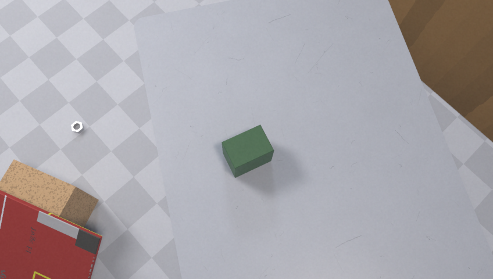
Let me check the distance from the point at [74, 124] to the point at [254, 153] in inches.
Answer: 6.8 inches
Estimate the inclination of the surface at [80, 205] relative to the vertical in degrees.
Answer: 0 deg
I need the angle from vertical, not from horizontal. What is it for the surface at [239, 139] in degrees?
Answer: 90 deg
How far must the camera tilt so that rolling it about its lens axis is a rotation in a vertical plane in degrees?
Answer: 72 deg
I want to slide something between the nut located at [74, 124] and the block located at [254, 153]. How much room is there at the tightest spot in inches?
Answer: 5.2 inches
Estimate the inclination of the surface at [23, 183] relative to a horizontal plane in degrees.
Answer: 0 deg
